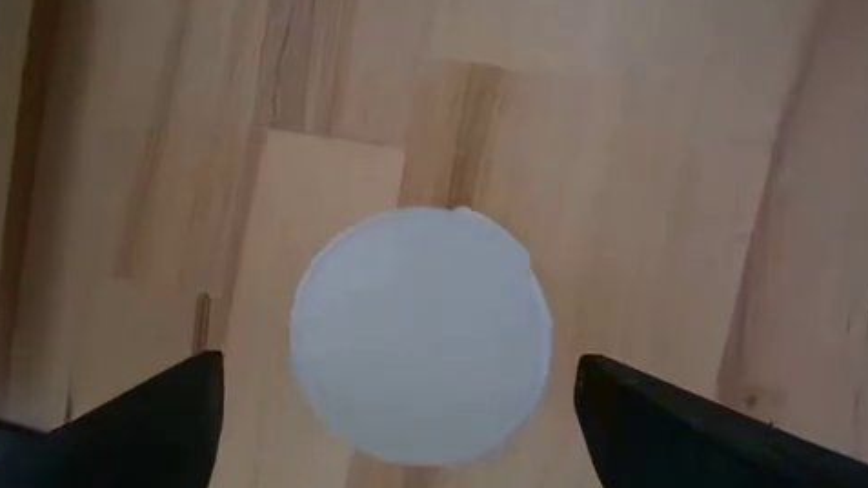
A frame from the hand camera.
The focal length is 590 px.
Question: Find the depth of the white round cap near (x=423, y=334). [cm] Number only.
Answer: 10.1

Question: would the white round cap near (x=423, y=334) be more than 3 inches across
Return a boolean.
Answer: false

